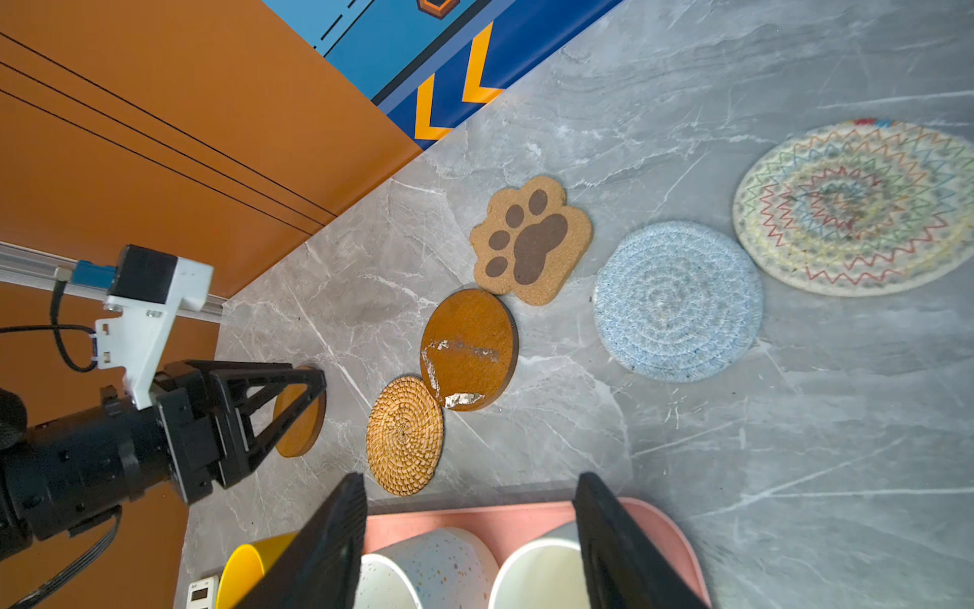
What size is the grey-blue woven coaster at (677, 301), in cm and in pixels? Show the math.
Real size ≈ 10.7 cm
Edges: (664, 381), (692, 222)
Size in pixels = √((692 − 664)² + (381 − 222)²) = 161 px
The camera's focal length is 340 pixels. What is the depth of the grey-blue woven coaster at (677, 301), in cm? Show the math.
Depth = focal length × real size ÷ size in pixels = 340 × 10.7 ÷ 161 = 22.6 cm
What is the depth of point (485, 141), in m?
0.400
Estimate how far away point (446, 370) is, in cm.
33.2
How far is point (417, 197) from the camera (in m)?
0.445
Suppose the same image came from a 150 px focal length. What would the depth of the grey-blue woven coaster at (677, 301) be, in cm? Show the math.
Depth = focal length × real size ÷ size in pixels = 150 × 10.7 ÷ 161 = 10.0 cm
